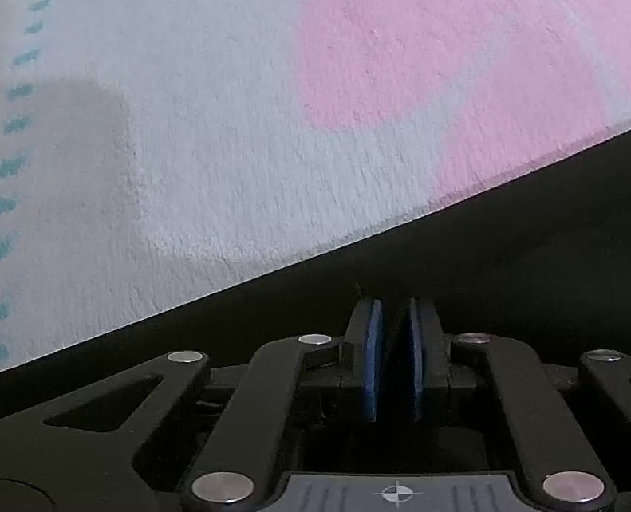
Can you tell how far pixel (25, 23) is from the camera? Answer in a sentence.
It's about 23.3 cm away.
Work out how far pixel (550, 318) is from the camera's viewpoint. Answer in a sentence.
Pixel (550, 318) sits about 14.4 cm away.
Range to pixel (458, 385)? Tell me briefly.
Depth: 9.3 cm.
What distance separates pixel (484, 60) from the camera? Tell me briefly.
20.4 cm or so.
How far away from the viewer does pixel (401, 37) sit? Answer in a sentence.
The camera is 21.1 cm from pixel (401, 37).
